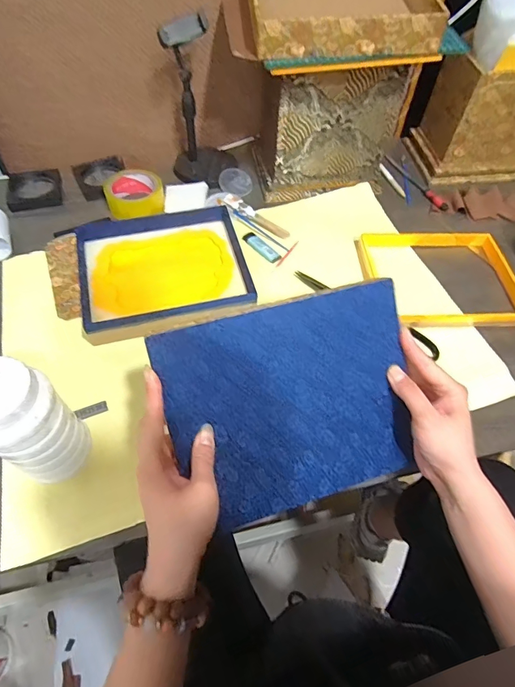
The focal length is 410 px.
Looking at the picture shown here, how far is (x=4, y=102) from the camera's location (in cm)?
70.5

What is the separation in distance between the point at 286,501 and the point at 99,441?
0.862 feet

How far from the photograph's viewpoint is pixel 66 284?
0.63m

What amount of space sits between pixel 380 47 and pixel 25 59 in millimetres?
572

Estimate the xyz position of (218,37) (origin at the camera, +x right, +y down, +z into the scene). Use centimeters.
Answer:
(-6.5, -51.1, 67.7)

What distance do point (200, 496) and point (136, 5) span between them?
2.442 feet

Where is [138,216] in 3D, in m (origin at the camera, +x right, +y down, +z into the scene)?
(-0.208, -0.223, 0.711)

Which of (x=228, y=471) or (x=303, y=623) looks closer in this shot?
(x=228, y=471)

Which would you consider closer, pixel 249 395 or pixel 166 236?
pixel 249 395

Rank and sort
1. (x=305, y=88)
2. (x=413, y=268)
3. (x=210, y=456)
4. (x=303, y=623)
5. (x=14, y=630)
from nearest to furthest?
(x=210, y=456)
(x=303, y=623)
(x=305, y=88)
(x=413, y=268)
(x=14, y=630)

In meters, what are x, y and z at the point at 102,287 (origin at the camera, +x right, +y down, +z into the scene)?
(-0.233, -0.085, 0.609)

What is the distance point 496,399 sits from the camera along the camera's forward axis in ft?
1.84

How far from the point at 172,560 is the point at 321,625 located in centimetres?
23.8

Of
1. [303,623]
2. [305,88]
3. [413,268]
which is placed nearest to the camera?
[303,623]

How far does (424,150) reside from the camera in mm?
820

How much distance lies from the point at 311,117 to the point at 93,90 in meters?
0.40

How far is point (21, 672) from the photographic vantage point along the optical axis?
94.9 centimetres

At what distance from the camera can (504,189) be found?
30.42 inches

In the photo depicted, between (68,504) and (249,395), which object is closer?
(249,395)

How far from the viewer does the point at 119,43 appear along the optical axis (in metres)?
0.68

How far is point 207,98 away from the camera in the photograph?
759 millimetres

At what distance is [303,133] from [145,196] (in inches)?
11.60

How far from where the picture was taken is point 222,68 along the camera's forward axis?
0.72m
